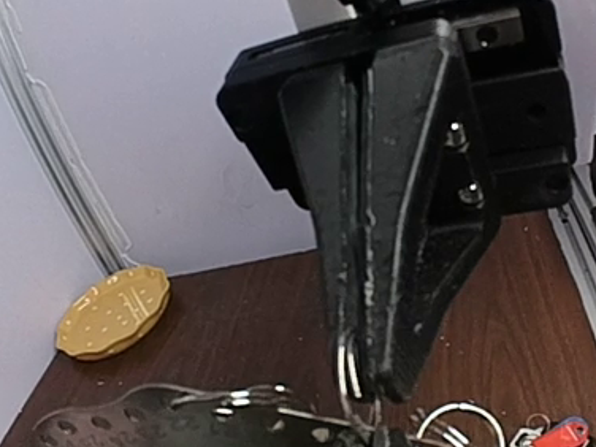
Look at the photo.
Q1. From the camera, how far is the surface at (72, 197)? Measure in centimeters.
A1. Somewhere near 82.3 cm.

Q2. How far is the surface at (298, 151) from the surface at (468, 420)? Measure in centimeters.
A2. ~36.6 cm

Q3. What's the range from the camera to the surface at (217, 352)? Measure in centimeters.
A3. It's 61.2 cm away.

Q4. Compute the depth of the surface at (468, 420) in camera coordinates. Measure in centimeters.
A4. 40.9 cm.

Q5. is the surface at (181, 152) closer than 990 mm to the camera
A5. yes

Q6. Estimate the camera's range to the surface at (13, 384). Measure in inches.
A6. About 25.5 in from the camera.

